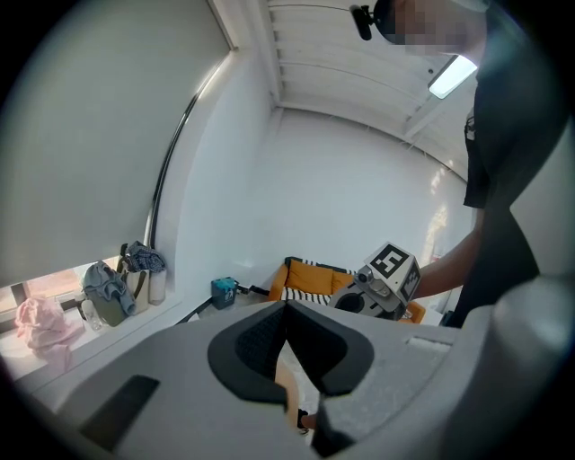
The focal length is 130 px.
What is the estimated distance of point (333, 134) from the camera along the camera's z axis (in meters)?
1.66

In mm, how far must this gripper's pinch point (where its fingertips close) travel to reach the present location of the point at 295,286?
1461

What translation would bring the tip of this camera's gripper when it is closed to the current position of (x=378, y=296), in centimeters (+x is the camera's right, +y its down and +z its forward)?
(14.5, 5.7, 7.5)

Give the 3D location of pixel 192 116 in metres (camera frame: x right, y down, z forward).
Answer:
(-0.702, -0.859, 0.722)

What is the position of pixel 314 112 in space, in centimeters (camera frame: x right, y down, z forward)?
(43.1, -180.5, 168.3)

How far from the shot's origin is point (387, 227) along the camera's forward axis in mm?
1617

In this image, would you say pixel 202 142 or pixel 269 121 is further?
pixel 269 121

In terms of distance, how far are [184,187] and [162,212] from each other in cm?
27.1

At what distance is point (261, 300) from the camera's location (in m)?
1.67

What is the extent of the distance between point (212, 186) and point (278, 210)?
0.93 metres

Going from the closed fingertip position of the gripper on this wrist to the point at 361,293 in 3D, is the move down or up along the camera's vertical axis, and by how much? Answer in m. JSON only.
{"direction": "down", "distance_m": 0.062}

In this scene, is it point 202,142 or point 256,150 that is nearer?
point 202,142

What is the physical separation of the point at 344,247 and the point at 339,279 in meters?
0.43

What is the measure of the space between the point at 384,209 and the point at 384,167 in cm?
62.3

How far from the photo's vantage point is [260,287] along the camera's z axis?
1828 mm

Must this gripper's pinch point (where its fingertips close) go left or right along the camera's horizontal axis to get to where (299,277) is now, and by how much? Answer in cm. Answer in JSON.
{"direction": "right", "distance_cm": 15.0}

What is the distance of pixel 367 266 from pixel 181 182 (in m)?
1.05

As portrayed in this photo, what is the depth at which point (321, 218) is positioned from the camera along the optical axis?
1.72 meters

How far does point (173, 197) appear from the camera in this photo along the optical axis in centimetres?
74.7

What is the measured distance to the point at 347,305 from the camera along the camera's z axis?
0.23 metres

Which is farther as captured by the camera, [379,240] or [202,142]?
[379,240]

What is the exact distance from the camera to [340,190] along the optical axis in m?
1.68

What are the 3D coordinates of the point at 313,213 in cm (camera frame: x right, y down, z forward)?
(35.1, -21.5, 172.6)

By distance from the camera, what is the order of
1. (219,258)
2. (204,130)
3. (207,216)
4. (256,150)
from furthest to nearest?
(256,150), (219,258), (207,216), (204,130)

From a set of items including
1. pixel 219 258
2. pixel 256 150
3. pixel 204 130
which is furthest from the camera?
pixel 256 150

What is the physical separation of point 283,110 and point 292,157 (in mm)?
879

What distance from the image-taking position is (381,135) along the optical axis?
157.9 cm
